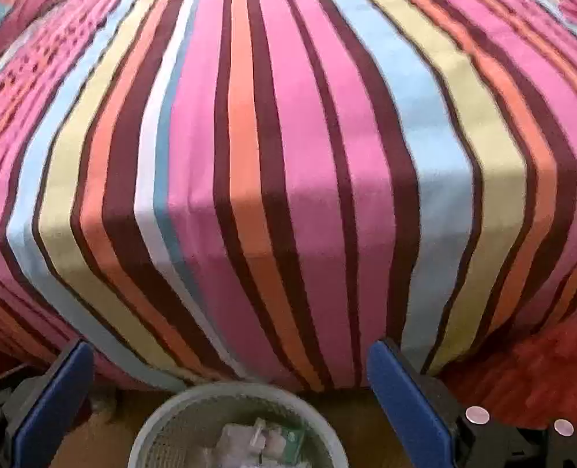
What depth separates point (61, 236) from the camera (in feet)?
0.619

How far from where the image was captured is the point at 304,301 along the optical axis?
8.63 inches

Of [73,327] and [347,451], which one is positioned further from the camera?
[347,451]

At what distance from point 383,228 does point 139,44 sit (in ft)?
0.928

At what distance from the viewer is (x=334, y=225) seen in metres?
0.177

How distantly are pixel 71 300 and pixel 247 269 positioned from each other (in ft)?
0.474

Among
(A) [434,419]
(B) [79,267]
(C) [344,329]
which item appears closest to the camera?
(A) [434,419]

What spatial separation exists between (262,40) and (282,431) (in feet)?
1.456

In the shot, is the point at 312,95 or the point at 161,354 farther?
the point at 161,354

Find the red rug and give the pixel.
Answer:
[573, 383]

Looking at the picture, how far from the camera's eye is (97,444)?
513 millimetres

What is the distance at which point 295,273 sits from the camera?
0.651ft

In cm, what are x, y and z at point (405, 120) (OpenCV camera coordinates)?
(6.6, -6.2, 18.2)

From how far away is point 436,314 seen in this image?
238 mm

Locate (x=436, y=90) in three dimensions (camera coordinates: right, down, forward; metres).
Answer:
(0.091, -0.085, 0.187)

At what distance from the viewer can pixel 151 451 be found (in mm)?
335

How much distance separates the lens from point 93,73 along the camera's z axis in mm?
271

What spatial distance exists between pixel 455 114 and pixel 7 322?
407mm
